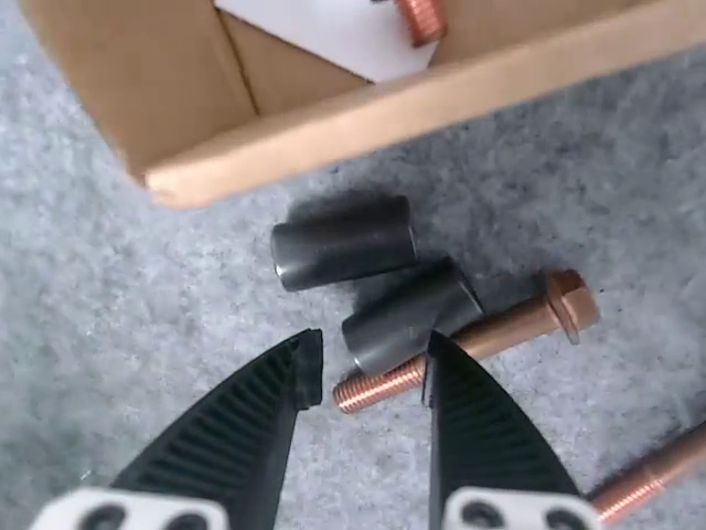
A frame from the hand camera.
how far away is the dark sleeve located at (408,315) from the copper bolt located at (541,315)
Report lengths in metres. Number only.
0.034
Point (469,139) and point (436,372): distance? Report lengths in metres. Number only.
0.059
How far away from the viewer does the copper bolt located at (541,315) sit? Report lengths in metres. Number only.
0.128
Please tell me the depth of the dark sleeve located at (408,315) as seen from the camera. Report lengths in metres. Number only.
0.125
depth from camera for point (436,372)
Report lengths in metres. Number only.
0.111
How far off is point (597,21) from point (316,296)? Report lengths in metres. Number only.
0.100
